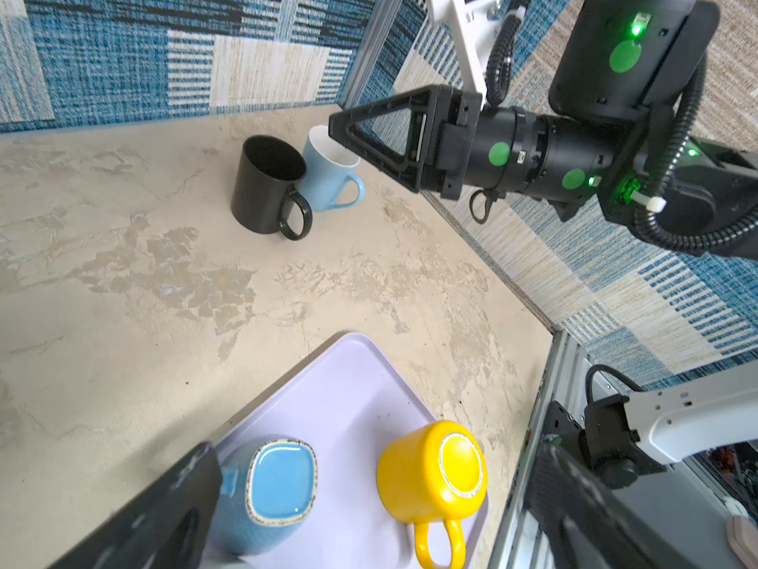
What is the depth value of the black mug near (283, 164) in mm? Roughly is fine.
452 mm

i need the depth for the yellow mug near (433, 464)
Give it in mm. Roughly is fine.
292 mm

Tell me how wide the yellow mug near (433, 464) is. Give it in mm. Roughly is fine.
102 mm

